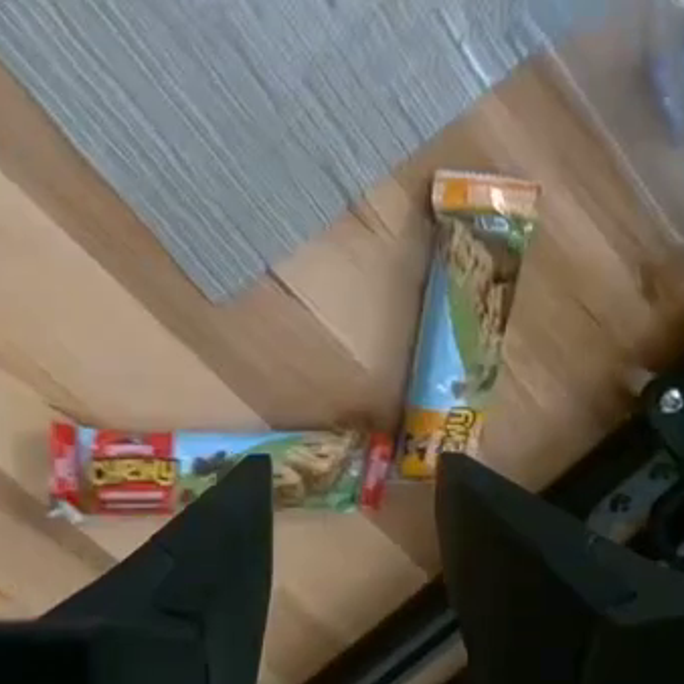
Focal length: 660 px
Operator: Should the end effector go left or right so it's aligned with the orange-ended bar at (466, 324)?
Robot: right
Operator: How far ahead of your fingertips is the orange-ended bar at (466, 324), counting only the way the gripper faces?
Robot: around 160 millimeters
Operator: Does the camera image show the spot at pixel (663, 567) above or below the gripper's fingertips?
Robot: below
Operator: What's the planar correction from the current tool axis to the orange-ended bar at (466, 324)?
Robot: right 59 millimeters; down 22 millimeters
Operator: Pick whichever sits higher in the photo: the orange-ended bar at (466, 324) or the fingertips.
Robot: the orange-ended bar at (466, 324)
